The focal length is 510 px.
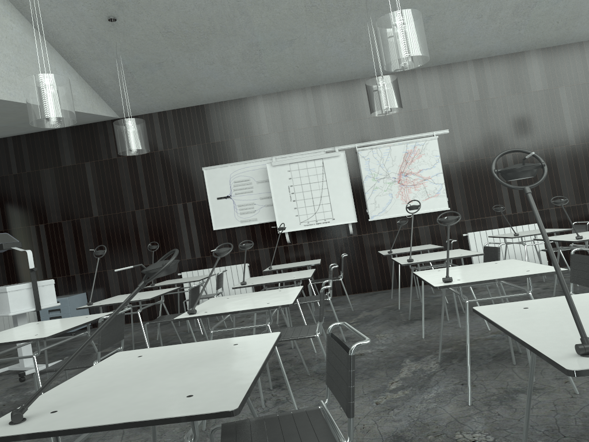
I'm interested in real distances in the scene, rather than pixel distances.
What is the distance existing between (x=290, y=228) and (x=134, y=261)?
8.37ft

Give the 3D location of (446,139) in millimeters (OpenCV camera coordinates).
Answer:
(2283, -1226, 7684)

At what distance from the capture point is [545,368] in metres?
3.17

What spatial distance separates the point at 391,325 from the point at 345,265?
8.88 ft

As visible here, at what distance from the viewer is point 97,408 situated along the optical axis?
137cm

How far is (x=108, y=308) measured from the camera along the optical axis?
8103 millimetres

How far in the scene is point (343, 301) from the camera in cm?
716

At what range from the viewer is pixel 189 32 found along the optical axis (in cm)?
647

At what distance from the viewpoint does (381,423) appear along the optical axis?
269 centimetres

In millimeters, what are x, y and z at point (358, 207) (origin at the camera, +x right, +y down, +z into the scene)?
(967, -206, 7761)

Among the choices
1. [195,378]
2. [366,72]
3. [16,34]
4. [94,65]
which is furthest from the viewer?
[366,72]

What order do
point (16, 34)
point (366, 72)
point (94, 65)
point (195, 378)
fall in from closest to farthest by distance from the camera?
1. point (195, 378)
2. point (16, 34)
3. point (94, 65)
4. point (366, 72)

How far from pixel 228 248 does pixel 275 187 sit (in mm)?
4325

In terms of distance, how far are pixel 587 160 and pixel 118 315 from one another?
22.9 feet

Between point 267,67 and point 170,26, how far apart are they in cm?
153

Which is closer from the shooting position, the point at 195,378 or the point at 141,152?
the point at 195,378

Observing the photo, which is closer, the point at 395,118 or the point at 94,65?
the point at 94,65

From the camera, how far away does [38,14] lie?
5895 millimetres

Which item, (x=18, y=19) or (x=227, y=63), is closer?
(x=18, y=19)

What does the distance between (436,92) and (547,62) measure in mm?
1693

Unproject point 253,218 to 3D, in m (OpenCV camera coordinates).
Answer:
(-0.63, -0.04, 7.86)

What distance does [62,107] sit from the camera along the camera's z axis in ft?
13.7

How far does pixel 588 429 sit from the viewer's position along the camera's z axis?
7.48ft
